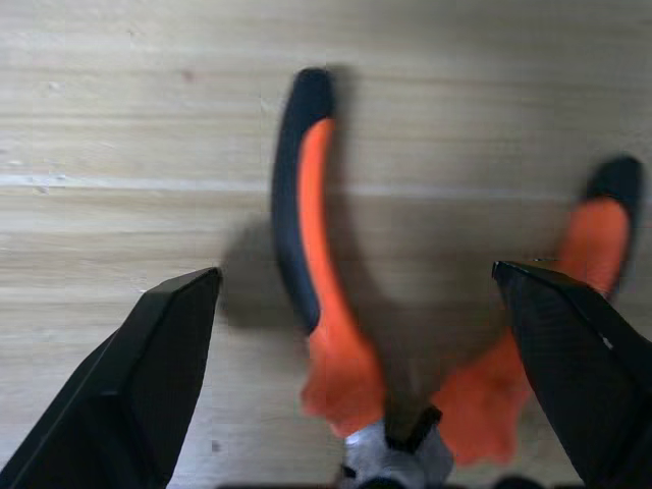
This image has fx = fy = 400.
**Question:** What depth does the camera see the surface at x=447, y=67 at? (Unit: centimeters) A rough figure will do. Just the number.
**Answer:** 12

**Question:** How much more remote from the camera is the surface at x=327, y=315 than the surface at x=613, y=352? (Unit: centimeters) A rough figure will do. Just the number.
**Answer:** 3

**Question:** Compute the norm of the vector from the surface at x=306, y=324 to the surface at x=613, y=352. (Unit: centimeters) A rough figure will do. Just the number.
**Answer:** 6

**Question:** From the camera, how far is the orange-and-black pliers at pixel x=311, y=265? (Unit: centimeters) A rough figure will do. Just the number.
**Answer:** 10

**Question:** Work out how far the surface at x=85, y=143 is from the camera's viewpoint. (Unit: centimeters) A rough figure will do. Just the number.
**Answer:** 11

